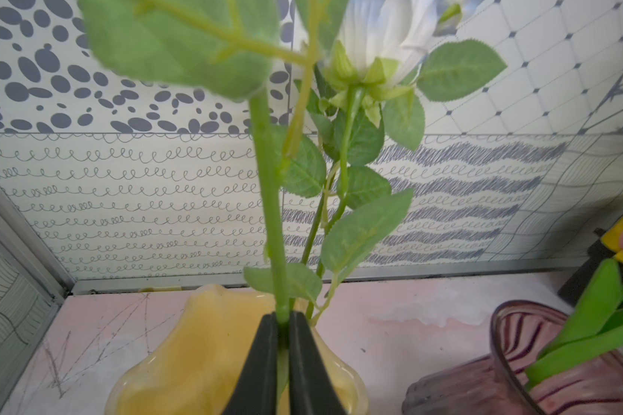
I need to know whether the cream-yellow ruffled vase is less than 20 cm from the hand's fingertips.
Yes.
